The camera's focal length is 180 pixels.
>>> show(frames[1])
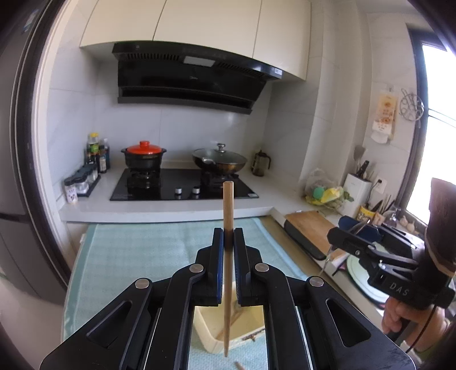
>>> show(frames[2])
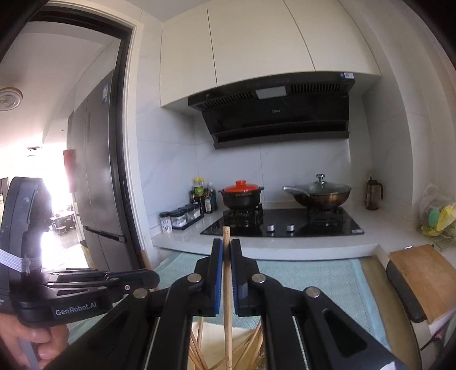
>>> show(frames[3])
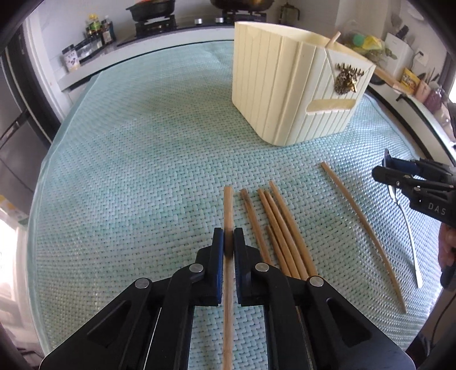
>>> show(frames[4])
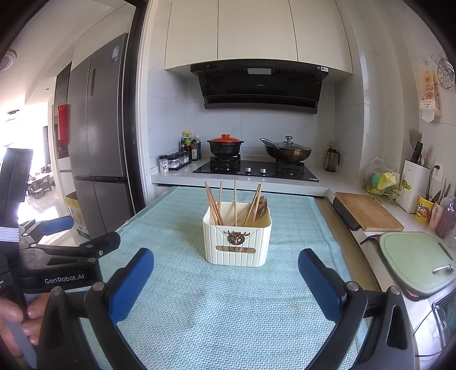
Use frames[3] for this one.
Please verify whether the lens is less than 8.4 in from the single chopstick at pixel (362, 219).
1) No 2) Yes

2

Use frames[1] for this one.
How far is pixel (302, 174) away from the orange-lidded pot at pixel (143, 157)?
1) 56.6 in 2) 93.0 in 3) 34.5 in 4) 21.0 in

3

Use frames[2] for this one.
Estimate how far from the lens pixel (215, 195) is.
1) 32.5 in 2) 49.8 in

2

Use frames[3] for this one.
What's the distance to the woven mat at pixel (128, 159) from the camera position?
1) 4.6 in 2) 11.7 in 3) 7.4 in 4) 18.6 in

3

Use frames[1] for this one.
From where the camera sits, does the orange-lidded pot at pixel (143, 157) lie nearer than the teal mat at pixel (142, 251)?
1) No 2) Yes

1

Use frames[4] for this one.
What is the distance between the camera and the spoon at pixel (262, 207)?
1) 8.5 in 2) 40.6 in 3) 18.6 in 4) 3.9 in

3

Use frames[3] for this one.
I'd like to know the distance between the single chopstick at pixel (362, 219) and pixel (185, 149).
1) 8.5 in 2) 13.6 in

1

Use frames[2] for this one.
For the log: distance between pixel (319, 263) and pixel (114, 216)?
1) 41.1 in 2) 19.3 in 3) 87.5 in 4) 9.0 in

1

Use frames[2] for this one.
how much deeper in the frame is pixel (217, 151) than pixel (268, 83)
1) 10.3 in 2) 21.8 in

2

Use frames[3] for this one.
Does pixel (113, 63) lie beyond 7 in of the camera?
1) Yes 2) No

1

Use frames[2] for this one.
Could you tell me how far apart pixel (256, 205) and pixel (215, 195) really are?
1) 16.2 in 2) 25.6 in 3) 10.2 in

1

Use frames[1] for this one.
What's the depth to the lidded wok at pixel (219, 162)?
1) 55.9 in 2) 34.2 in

2

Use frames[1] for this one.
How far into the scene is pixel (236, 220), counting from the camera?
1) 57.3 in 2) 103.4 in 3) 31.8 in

3

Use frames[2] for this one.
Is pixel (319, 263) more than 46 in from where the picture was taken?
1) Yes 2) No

2

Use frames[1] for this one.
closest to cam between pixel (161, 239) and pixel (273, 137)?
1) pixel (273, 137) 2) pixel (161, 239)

2

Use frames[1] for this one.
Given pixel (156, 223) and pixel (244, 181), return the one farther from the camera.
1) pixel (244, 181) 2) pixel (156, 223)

1

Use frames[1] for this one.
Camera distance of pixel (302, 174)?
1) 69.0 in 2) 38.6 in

2

